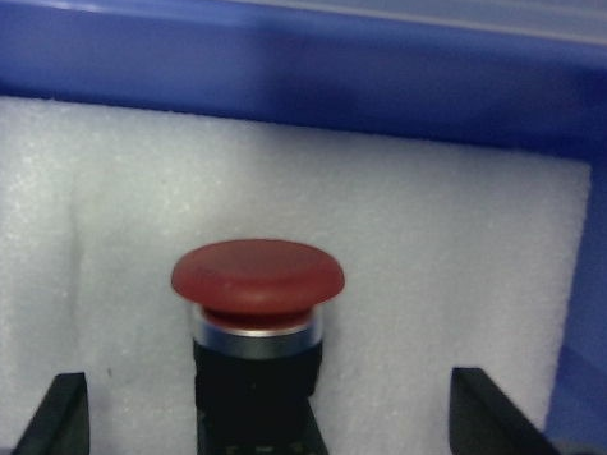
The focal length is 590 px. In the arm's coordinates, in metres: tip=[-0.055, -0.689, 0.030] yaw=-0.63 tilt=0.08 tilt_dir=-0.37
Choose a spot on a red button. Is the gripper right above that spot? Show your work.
Red button: pixel (257, 275)
Where the gripper would land: (264, 386)
Error right in the image ~ -0.004 m
Error up in the image ~ 0.038 m
Image right, in the arm's axes = (cos(yaw), sin(yaw)) = (cos(-0.63), sin(-0.63)) = (0.808, -0.589)
Image up, in the arm's axes = (-sin(yaw), cos(yaw)) = (0.589, 0.808)
Move = error right * image right + error up * image up = -0.004 * (0.808, -0.589) + 0.038 * (0.589, 0.808) = (0.019, 0.033) m
Goal = tip + move = (-0.055, -0.689) + (0.019, 0.033) = (-0.036, -0.656) m
Distance to move = sqrt(0.019**2 + 0.033**2) = 0.038 m
Lined up (within 0.02 m)? 0.038 >= 0.02, so no
